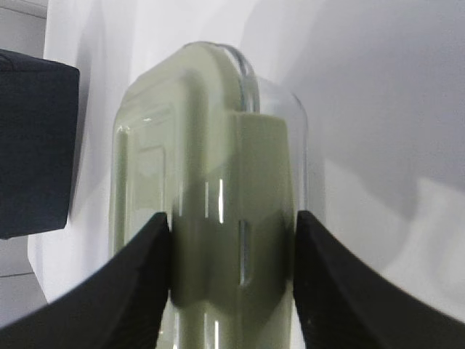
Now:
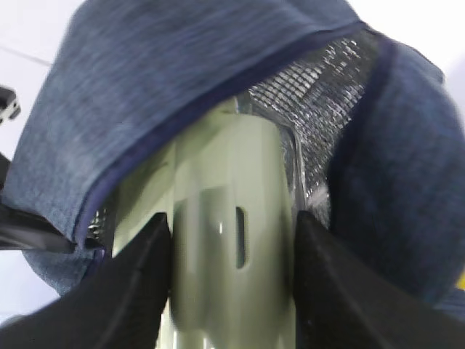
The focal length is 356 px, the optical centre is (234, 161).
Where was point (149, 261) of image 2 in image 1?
on the gripper
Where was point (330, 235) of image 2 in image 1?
on the gripper
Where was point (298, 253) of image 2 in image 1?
on the gripper
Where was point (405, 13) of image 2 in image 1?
[111, 24]
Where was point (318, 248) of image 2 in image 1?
on the gripper
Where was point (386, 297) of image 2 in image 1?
on the gripper
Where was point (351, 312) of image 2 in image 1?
on the gripper
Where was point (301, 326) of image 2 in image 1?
on the gripper
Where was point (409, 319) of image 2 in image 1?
on the gripper
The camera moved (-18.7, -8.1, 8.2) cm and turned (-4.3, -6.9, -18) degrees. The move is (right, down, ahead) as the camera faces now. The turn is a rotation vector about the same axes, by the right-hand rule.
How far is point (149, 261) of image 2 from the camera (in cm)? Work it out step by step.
In image 1: it moves with the camera, so can't triangulate
Depth by eye ≈ 8.7 cm
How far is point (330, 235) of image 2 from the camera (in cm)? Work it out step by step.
In image 1: it moves with the camera, so can't triangulate
Depth by eye ≈ 10.0 cm
